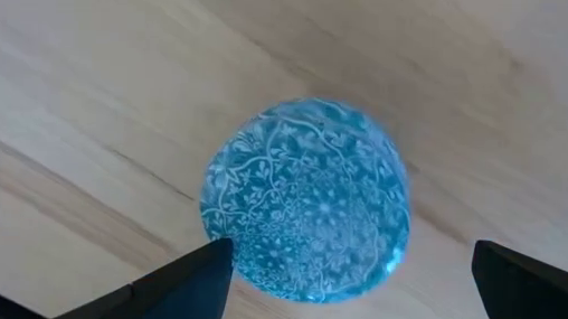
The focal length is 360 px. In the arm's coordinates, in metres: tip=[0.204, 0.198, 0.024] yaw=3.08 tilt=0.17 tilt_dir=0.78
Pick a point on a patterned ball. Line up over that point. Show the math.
Patterned ball: at (305, 200)
Going straight down, the gripper lands at: (358, 256)
Error right in the image ≈ -0.014 m
Error up in the image ≈ 0.021 m
Image right, in the arm's axes = (cos(yaw), sin(yaw)) = (cos(3.08), sin(3.08)) = (-0.998, 0.062)
Image up, in the arm's axes = (-sin(yaw), cos(yaw)) = (-0.062, -0.998)
Move = error right * image right + error up * image up = -0.014 * (-0.998, 0.062) + 0.021 * (-0.062, -0.998) = (0.013, -0.022) m
New position = tip + move = (0.204, 0.198) + (0.013, -0.022) = (0.217, 0.176) m
Distance to move = sqrt(0.013^2 + (-0.022)^2) = 0.026 m
Already lined up (within 0.02 m)? 0.026 >= 0.02, so no
